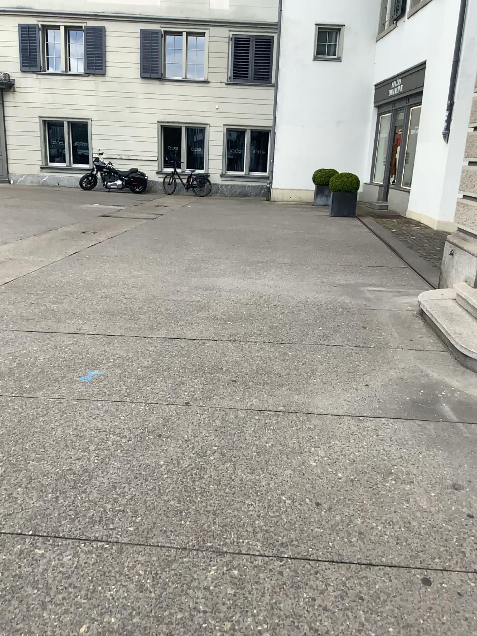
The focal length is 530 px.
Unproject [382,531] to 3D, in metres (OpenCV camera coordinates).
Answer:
(0.56, 0.85, 2.03)

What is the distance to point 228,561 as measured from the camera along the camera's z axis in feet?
6.12

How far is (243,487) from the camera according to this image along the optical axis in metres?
2.29

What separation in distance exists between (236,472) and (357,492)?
0.54 meters

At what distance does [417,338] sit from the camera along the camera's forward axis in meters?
4.17

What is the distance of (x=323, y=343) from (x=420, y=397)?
3.29 feet

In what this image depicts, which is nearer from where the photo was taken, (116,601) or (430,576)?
(116,601)

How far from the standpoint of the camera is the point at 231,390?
323cm

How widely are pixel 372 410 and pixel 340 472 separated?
0.70 meters

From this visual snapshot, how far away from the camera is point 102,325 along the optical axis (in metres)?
4.34

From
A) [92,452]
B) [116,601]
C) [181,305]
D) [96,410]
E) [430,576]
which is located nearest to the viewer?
[116,601]

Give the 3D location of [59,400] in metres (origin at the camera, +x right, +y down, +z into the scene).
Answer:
(-1.02, 0.51, 3.03)

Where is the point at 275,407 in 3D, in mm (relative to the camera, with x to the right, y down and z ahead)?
(219, 552, 3020)

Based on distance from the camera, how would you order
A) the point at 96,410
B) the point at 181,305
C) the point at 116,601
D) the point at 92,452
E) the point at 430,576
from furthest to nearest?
the point at 181,305
the point at 96,410
the point at 92,452
the point at 430,576
the point at 116,601

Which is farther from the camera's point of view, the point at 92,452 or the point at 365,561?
the point at 92,452

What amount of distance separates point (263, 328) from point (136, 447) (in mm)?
2003

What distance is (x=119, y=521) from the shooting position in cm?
205

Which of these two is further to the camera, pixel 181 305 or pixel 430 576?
pixel 181 305

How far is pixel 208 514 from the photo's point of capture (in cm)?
211

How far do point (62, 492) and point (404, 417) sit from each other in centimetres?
183

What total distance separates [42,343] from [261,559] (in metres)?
2.62

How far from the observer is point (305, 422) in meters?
2.86

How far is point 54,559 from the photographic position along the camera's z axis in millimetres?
1843
